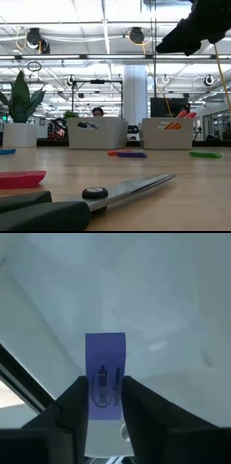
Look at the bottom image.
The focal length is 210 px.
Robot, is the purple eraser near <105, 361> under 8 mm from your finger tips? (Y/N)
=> N
